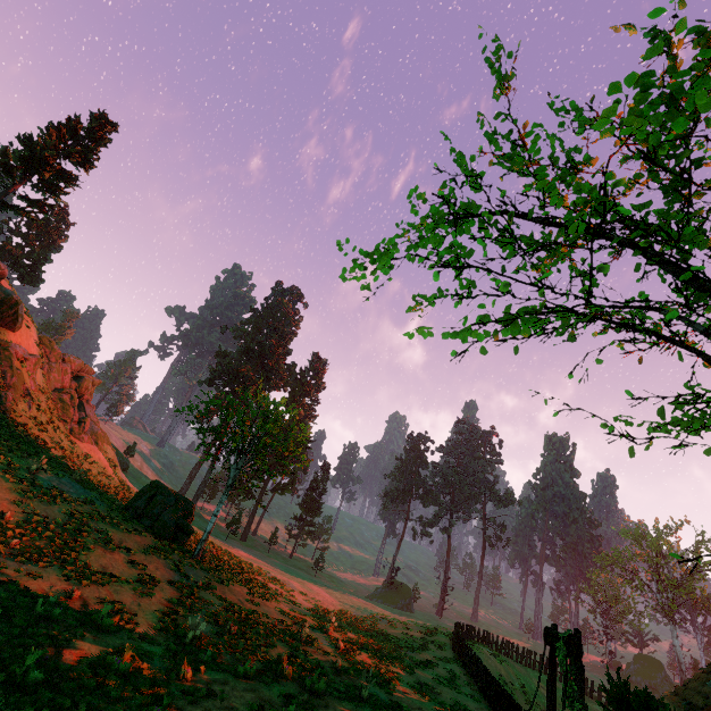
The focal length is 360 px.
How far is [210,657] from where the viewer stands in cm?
1012

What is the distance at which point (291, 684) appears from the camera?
34.8ft

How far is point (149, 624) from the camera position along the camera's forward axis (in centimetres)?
1089

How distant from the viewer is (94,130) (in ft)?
99.4

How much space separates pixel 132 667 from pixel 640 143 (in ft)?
42.8

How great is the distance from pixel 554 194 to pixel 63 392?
34.5 metres

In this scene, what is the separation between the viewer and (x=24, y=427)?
21033 millimetres

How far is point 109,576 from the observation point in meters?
12.8

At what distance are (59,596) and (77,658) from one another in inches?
129

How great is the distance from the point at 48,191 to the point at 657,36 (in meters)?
37.9

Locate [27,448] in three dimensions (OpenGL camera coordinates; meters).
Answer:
(-16.01, -4.52, -17.85)

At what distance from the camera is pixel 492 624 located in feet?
225

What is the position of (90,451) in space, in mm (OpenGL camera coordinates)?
(-20346, -7362, -28009)

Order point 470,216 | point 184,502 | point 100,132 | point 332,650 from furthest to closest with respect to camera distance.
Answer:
1. point 100,132
2. point 184,502
3. point 332,650
4. point 470,216

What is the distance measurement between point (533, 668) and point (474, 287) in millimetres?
39552

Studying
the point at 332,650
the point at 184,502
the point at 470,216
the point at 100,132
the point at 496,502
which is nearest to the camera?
the point at 470,216

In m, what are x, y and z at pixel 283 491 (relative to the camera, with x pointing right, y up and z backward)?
(-11.60, -21.92, -58.81)

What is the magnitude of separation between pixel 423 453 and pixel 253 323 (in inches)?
1681

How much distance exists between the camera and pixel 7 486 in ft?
46.1

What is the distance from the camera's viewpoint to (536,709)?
87.1ft

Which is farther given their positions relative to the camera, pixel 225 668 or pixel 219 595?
pixel 219 595

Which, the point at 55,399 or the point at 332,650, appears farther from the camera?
the point at 55,399

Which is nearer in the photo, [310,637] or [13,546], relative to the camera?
[13,546]
